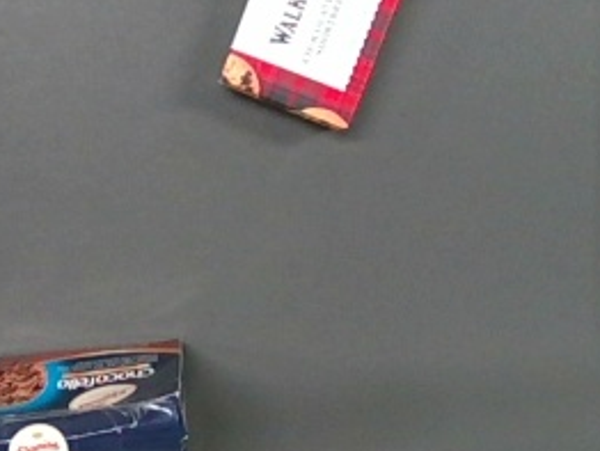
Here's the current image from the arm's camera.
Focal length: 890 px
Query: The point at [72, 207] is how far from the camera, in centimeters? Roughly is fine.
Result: roughly 52 centimeters
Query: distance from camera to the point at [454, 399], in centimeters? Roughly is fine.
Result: roughly 57 centimeters
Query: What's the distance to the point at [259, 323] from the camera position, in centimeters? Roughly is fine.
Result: roughly 55 centimeters
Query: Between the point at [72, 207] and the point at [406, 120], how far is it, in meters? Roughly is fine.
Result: roughly 0.20 meters
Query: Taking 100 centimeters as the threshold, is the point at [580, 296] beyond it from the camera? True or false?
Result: false
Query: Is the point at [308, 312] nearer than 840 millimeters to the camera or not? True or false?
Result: true
